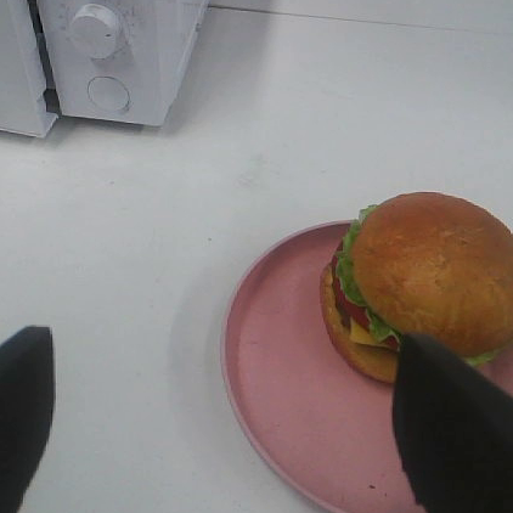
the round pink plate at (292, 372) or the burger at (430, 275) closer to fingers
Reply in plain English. Between the round pink plate at (292, 372) and the burger at (430, 275), my fingertips are closest to the burger.
